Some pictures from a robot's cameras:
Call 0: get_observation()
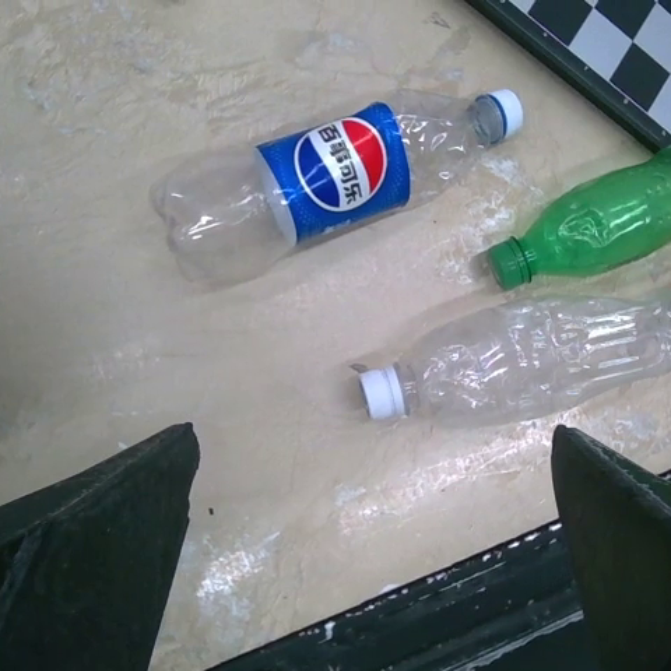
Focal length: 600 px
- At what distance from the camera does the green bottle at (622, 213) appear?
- About 36.9cm
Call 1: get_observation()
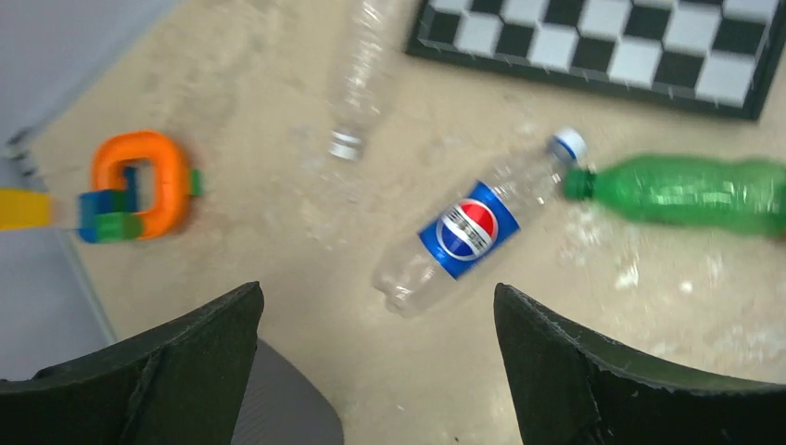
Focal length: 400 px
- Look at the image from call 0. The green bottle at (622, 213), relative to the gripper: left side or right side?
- Right
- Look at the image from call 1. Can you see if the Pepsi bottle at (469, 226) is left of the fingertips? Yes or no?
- No
